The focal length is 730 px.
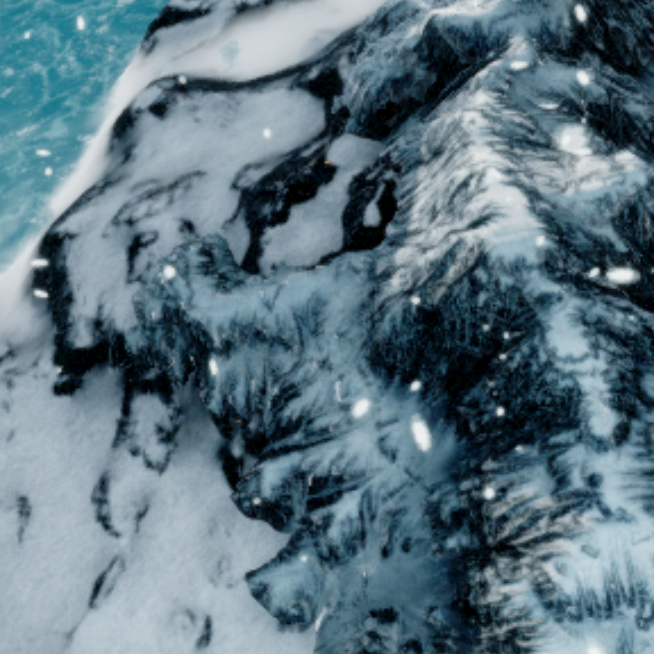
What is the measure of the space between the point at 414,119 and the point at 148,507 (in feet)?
7.72

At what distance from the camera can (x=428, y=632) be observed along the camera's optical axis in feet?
9.76

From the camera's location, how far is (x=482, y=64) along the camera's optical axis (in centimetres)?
342

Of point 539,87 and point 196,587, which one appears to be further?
point 196,587

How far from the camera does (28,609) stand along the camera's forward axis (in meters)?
3.82

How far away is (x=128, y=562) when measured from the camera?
3.73 meters

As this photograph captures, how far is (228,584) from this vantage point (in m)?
3.54

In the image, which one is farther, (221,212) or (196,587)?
(221,212)

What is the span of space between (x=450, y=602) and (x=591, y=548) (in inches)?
28.2

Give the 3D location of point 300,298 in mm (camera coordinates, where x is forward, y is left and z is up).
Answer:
(3579, 120, 165)

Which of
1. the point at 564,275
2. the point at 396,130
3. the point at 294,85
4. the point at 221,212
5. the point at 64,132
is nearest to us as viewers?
the point at 564,275

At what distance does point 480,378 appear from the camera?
2883 mm

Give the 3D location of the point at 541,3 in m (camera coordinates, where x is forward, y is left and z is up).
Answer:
(3.33, -1.07, 1.61)

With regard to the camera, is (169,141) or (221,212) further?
(169,141)

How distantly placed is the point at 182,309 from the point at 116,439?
79cm

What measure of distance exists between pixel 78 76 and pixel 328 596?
17.3 ft

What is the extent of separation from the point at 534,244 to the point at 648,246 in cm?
60

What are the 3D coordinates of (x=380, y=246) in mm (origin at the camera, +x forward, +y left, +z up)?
(3430, -257, 401)

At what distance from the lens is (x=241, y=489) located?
358 centimetres

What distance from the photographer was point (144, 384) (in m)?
4.00

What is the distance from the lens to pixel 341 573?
333 centimetres

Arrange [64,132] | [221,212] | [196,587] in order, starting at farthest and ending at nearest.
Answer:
[64,132] > [221,212] > [196,587]

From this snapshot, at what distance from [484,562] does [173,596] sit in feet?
4.95
